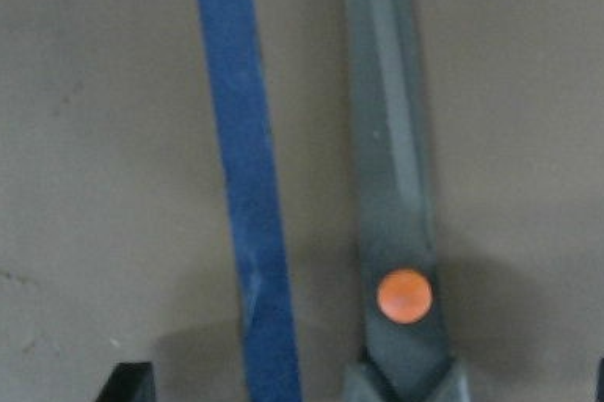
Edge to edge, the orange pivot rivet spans 10 mm.
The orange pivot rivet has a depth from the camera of 136 mm.
